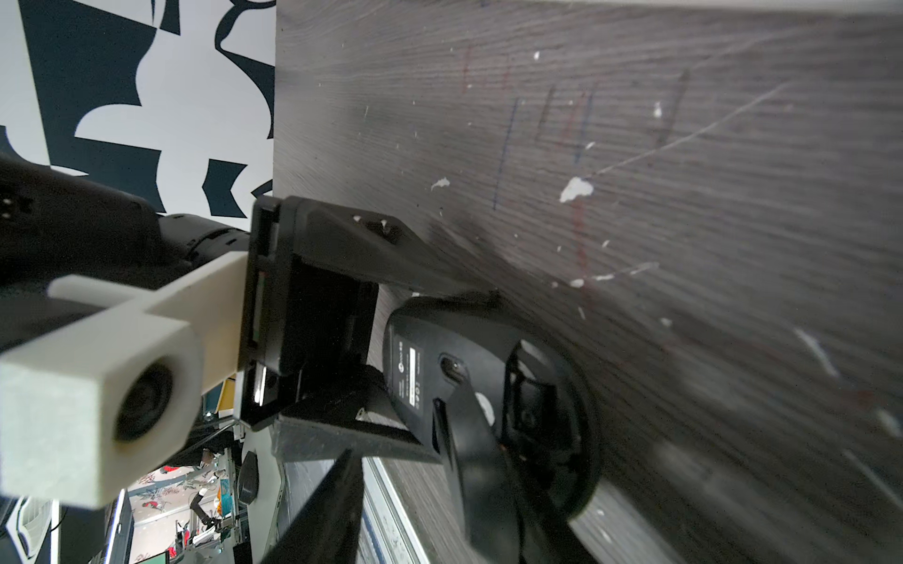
how far ahead of the gripper tips is the black mouse located at (425, 350) along its axis
33 mm
For the gripper to line up with the black mouse located at (425, 350), what vertical move in the gripper's own frame is needed?
up by 14 mm
The black mouse located at (425, 350), left or right of the fingertips, and how much?
left by 5 mm
